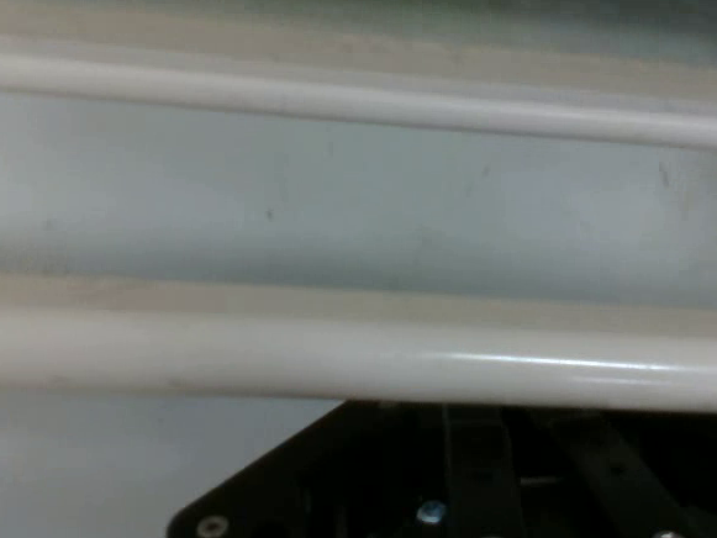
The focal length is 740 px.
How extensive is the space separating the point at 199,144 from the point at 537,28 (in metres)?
0.178

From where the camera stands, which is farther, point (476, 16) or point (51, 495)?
point (476, 16)

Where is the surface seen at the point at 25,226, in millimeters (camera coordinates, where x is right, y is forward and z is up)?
(-128, 290, 16)

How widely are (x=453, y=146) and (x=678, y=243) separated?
104mm

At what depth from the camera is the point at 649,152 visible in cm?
33.6

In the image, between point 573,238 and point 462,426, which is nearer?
point 462,426

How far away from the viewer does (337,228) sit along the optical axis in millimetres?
306

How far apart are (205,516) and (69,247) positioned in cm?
20.6

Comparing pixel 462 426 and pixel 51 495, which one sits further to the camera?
pixel 51 495

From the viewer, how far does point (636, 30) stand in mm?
378

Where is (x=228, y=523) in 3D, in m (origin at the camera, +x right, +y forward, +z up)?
(-0.018, 0.106, -0.036)

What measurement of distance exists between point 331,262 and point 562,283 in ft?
0.313

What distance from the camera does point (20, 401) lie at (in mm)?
259

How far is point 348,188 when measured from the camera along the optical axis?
31.4cm

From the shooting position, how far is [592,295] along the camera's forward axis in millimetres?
306

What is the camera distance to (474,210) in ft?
1.039

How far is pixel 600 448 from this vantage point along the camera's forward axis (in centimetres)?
11.8
